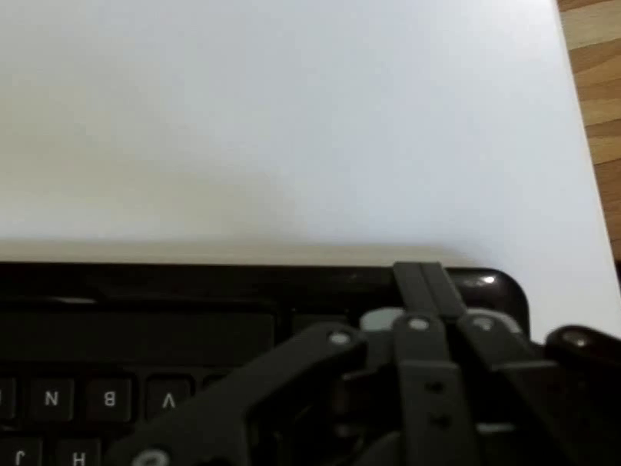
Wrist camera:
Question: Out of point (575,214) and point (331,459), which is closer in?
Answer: Point (331,459)

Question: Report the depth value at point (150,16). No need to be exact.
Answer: 204 millimeters

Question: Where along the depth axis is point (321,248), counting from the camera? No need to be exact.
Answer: 201 millimeters

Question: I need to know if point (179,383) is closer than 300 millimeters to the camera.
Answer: Yes

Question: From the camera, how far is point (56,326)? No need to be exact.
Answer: 186 millimeters

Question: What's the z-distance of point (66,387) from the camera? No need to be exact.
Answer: 183 millimeters

